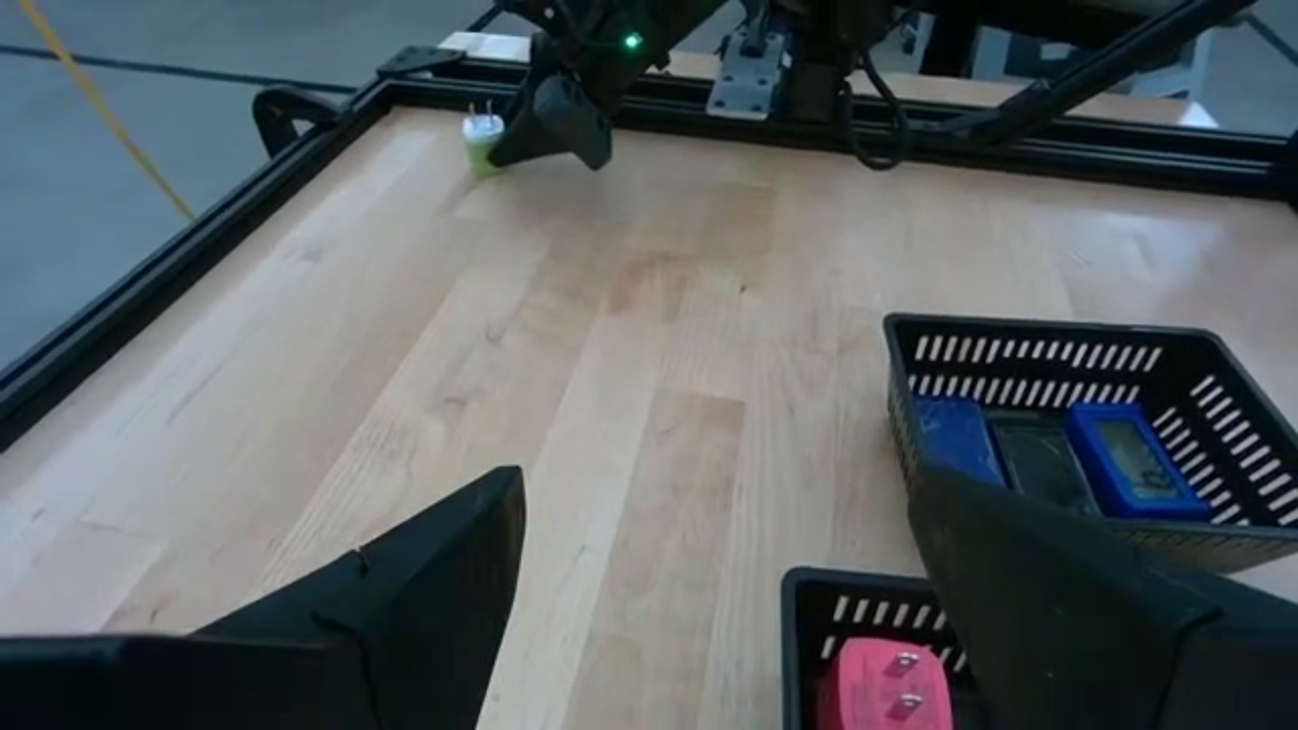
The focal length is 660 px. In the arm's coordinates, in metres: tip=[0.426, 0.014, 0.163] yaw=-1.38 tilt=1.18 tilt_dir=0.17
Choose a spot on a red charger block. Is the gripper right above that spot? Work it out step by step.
Red charger block: pixel (885, 692)
Spot straight below the gripper: below the image
Offset right in the image ≈ 0.066 m
Offset up in the image ≈ 0.015 m
Image right, in the arm's axes = (cos(yaw), sin(yaw)) = (cos(-1.38), sin(-1.38)) = (0.190, -0.982)
Image up, in the arm's axes = (-sin(yaw), cos(yaw)) = (0.982, 0.190)
Move = offset right * image right + offset up * image up = 0.066 * (0.190, -0.982) + 0.015 * (0.982, 0.190) = (0.027, -0.062) m
Target = tip + move = (0.426, 0.014) + (0.027, -0.062) = (0.453, -0.048) m
Length of the move = sqrt(0.027^2 + (-0.062)^2) = 0.068 m
Lined up (within 0.02 m)? 0.068 >= 0.02, so no
